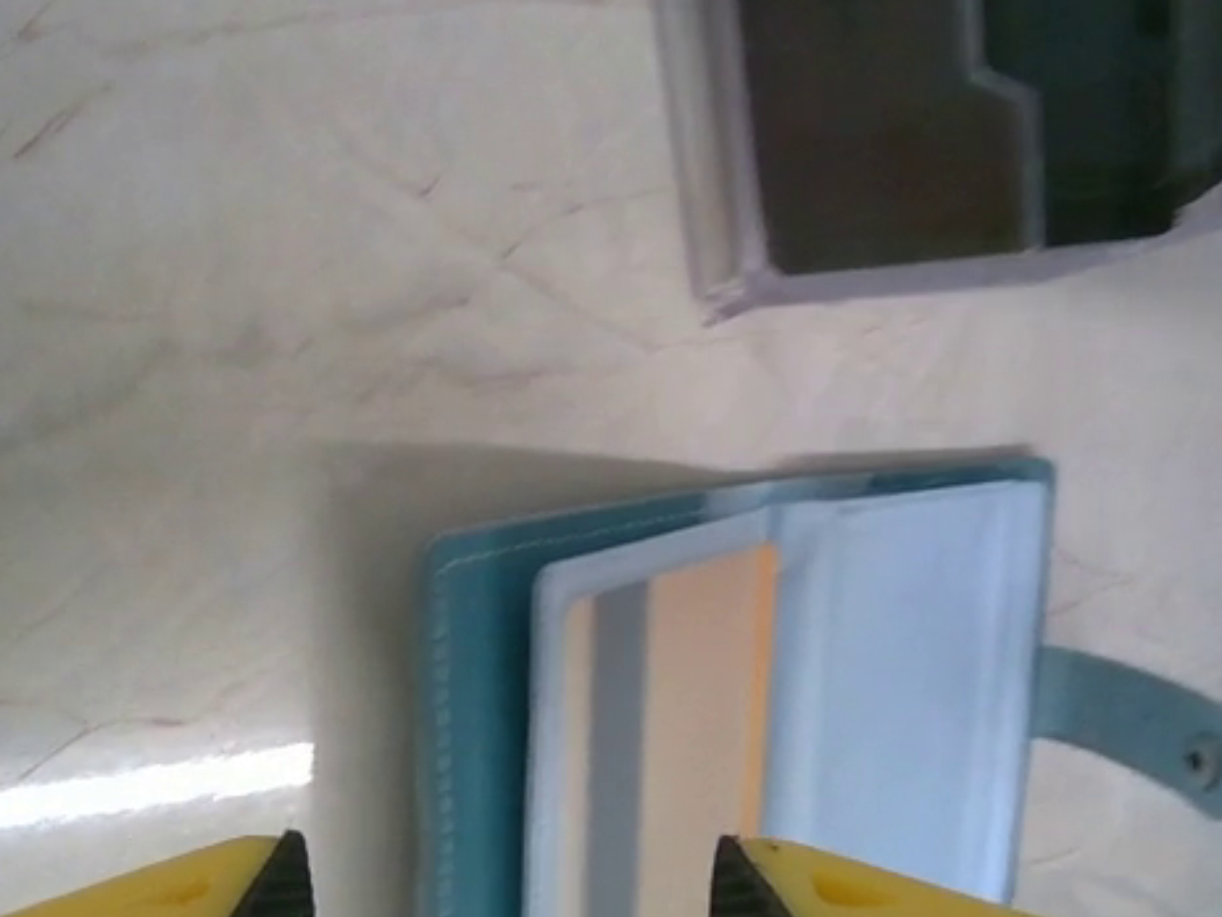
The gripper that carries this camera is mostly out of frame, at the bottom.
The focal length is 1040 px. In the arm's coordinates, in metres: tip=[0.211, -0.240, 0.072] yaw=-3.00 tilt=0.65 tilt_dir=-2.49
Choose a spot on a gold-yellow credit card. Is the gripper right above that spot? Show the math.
Gold-yellow credit card: pixel (709, 739)
Going straight down, the gripper lands at: (276, 710)
Gap right in the image ≈ 0.065 m
Gap up in the image ≈ -0.013 m
Image right, in the arm's axes = (cos(yaw), sin(yaw)) = (cos(-3.00), sin(-3.00)) = (-0.990, -0.141)
Image up, in the arm's axes = (-sin(yaw), cos(yaw)) = (0.141, -0.990)
Move = gap right · image right + gap up · image up = 0.065 · (-0.990, -0.141) + (-0.013) · (0.141, -0.990) = (-0.066, 0.004) m
Target = tip + move = (0.211, -0.240) + (-0.066, 0.004) = (0.145, -0.236) m
Distance to move = √((-0.066)² + 0.004²) = 0.066 m
Lined up (within 0.02 m)? 0.066 ≥ 0.02, so no
